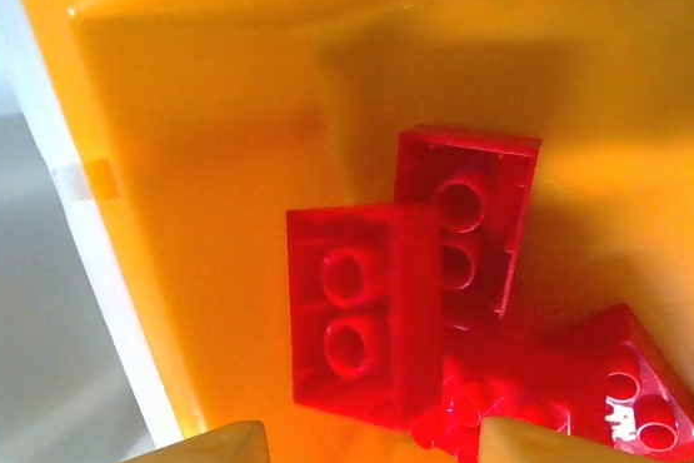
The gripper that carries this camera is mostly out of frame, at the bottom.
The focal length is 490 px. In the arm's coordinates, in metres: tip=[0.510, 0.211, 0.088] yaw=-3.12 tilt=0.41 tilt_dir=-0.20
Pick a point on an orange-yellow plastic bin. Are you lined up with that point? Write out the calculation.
Orange-yellow plastic bin: at (189, 143)
Going straight down, the gripper lands at: (386, 419)
Offset right in the picture ≈ -0.042 m
Offset up in the picture ≈ 0.054 m
Picture right, in the arm's axes = (cos(yaw), sin(yaw)) = (cos(-3.12), sin(-3.12)) = (-1.000, -0.022)
Picture up, in the arm's axes = (-sin(yaw), cos(yaw)) = (0.022, -1.000)
Move = offset right × picture right + offset up × picture up = -0.042 × (-1.000, -0.022) + 0.054 × (0.022, -1.000) = (0.043, -0.053) m
Goal = tip + move = (0.510, 0.211) + (0.043, -0.053) = (0.553, 0.158) m
Length of the move = √(0.043² + (-0.053)²) = 0.068 m
Lined up (within 0.02 m)? 0.068 ≥ 0.02, so no
